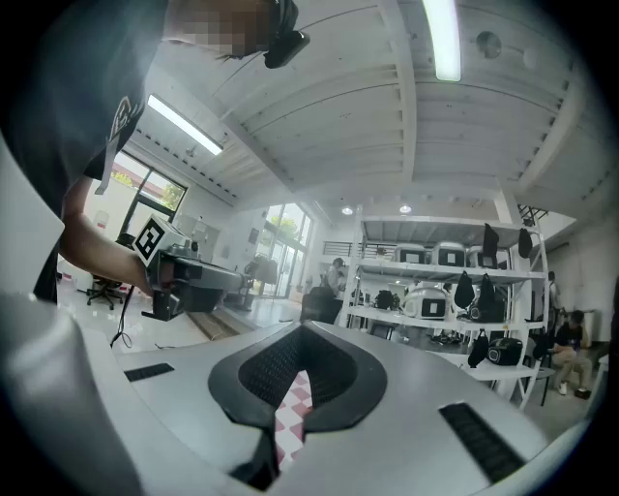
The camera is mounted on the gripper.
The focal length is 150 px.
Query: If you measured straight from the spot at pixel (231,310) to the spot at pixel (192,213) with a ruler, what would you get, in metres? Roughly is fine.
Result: Approx. 2.19 m
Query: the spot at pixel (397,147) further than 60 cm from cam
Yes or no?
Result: Yes
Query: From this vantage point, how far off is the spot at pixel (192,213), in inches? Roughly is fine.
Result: Approx. 100 in
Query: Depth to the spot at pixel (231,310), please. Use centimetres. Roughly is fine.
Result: Approx. 275 cm
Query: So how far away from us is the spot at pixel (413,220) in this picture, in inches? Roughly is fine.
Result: Approx. 43 in
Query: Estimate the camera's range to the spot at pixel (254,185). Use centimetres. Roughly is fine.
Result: Approx. 283 cm
